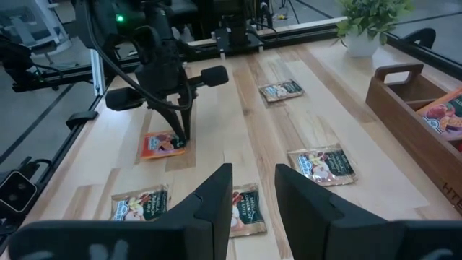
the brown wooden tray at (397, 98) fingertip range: 12.7 inches
